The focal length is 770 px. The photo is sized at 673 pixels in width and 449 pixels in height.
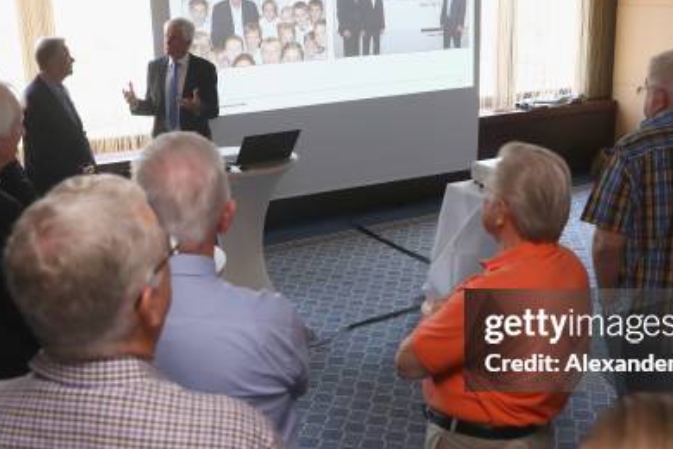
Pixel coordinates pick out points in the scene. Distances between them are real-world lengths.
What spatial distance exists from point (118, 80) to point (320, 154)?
1.59 m

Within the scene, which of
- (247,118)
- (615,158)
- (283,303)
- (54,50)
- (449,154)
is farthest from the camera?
(449,154)

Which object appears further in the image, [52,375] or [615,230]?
[615,230]

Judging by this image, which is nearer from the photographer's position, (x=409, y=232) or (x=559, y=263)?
(x=559, y=263)

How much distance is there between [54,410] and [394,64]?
542 cm

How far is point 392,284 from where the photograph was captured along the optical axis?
4923 millimetres

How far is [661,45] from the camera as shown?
282 inches

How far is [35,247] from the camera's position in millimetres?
1048

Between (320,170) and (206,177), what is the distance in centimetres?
440

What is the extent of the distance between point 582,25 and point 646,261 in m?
5.59

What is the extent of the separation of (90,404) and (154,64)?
396cm

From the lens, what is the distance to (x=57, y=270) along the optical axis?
1.03m

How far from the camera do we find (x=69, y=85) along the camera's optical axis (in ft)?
17.6

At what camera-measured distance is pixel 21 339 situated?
2.44 meters

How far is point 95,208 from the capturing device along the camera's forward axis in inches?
42.4

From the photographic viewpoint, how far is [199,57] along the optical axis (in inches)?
191

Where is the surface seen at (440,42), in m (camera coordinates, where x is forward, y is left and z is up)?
(6.35, -0.87, 1.51)

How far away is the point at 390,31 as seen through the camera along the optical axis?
19.9ft

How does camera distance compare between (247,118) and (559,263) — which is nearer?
(559,263)

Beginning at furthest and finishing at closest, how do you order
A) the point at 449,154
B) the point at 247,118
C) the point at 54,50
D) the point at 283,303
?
the point at 449,154
the point at 247,118
the point at 54,50
the point at 283,303

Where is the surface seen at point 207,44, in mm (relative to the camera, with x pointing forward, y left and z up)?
(5380, 890, 1253)

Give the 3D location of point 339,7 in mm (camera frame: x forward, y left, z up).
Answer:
(5809, -22, 1637)

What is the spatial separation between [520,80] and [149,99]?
12.6ft
